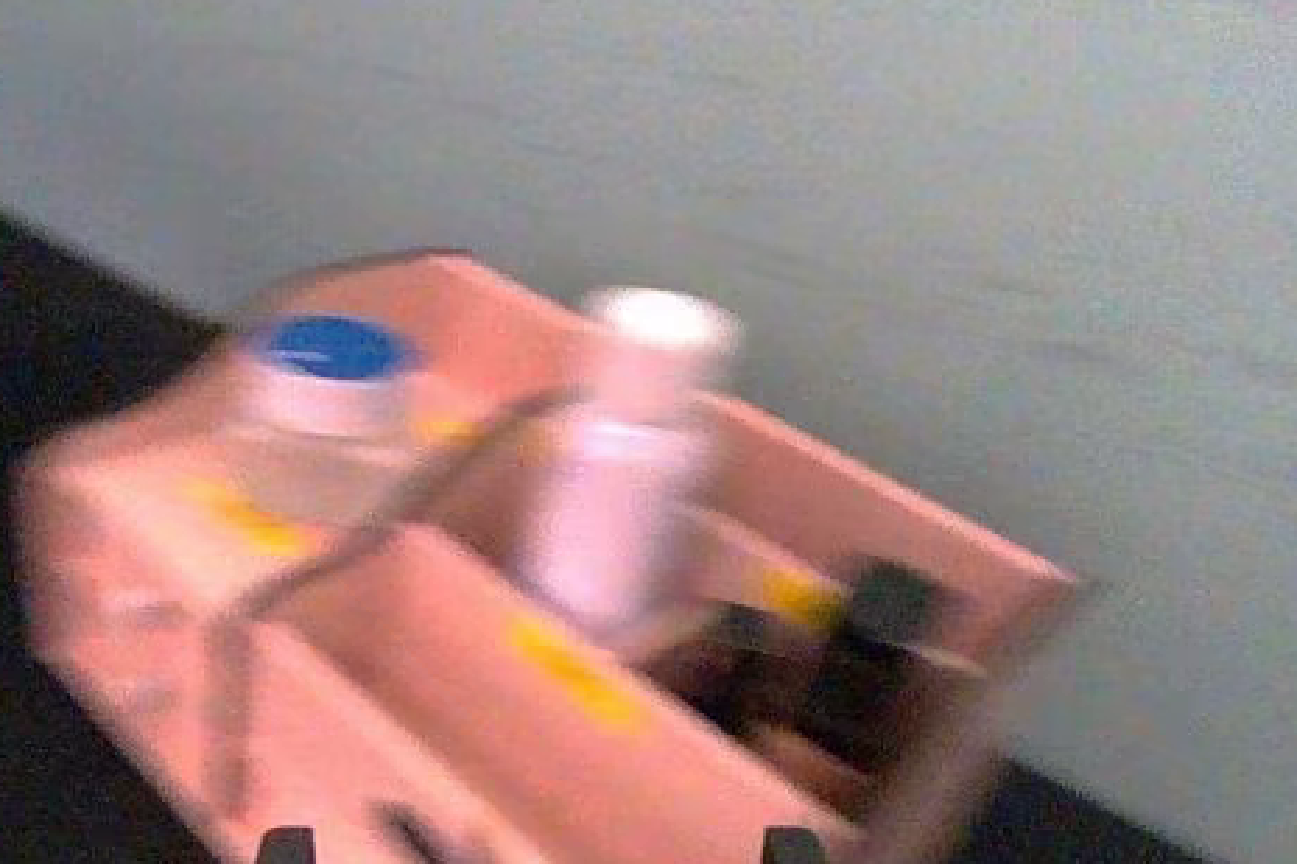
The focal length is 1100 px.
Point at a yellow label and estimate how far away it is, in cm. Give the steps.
Location: (540, 644)
Opposite edges: (515, 619), (629, 722)
Span in the image = √((629 − 515)² + (722 − 619)²) = 154 px
Physical span ≈ 4.4 cm
Depth = focal length × physical span / span in the image = 1100 × 4.4 / 154 = 31.4 cm
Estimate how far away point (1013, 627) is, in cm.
33.1
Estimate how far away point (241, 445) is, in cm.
38.1
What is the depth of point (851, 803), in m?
0.285
